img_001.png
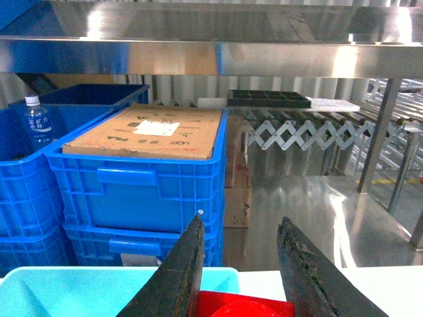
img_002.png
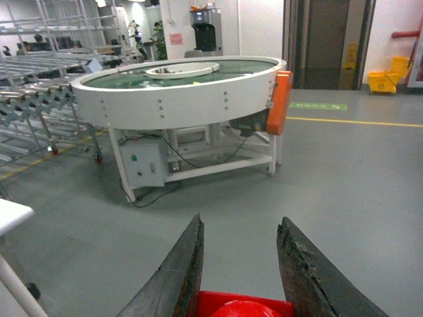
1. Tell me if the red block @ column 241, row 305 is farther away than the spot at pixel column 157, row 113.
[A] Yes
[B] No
B
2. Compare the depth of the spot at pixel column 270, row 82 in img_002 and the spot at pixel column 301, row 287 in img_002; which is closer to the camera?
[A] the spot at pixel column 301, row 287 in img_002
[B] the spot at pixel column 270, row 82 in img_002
A
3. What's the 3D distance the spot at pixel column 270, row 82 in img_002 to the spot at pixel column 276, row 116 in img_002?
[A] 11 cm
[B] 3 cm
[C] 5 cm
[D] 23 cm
D
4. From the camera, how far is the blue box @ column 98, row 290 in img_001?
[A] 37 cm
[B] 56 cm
A
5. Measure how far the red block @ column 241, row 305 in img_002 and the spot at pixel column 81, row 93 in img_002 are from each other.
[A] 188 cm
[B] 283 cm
A
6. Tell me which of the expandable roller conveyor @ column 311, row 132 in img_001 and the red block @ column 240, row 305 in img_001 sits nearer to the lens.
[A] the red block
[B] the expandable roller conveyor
A
